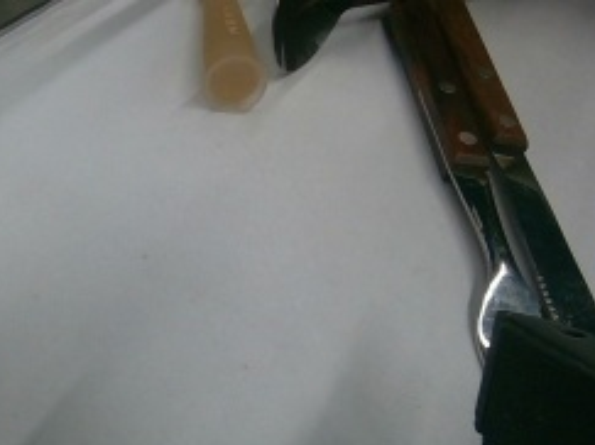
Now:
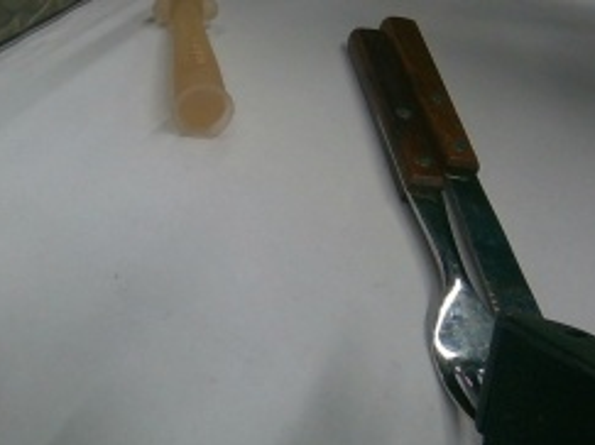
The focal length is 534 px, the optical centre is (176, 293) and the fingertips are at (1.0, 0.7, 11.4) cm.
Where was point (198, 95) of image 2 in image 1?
[230, 67]
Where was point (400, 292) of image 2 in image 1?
[442, 276]
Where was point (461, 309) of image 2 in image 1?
[507, 295]
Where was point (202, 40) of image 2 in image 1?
[233, 9]
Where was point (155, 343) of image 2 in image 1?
[184, 326]
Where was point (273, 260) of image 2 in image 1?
[308, 241]
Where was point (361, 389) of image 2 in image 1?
[399, 378]
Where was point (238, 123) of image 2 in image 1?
[272, 97]
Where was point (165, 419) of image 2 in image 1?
[194, 406]
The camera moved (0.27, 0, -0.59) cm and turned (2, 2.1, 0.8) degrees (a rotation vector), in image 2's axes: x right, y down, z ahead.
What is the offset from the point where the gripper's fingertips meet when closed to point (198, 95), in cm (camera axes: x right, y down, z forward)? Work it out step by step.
In image 1: (230, 67)
Lens distortion: small
With the camera's turn undone = (230, 67) rotated by (-2, -2.1, -0.8) degrees = (207, 89)
Disparity in x = 207 - 198 = 9 px, too small to triangulate
Depth by eye ≈ 17.8 cm
Right of the camera = (x - centre x) · depth / focal length = (198 - 176) · 17.8 / 534 = 0.7 cm
Down from the camera = (y - centre y) · depth / focal length = (95 - 293) · 17.8 / 534 = -6.6 cm
Offset = (right, down, depth) - fingertips = (0.7, -6.6, 17.8) - (1.0, 0.7, 11.4) = (-0.3, -7.3, 6.4) cm
Between the fingers? no
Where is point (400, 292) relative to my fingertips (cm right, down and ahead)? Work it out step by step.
In image 1: (442, 276)
Lens distortion: small
With the camera's turn undone = (442, 276) rotated by (-2, -2.1, -0.8) degrees = (418, 291)
Disparity in x = 418 - 400 = 18 px
Pixels from centre = 418 - 176 = 242 px
Depth = (focal length · move right - pixels from centre · move ahead) / disparity = (534 · 0.27 - 242 · (-0.59)) / 18 = (144.18 - (-142.78)) / 18 = 286.96 / 18 = 15.9 cm
Right of the camera = (x - centre x) · depth / focal length = (400 - 176) · 15.9 / 534 = 6.7 cm
Down from the camera = (y - centre y) · depth / focal length = (292 - 293) · 15.9 / 534 = 0.0 cm
Offset = (right, down, depth) - fingertips = (6.7, 0.0, 15.9) - (1.0, 0.7, 11.4) = (5.7, -0.7, 4.5) cm
Between the fingers? no
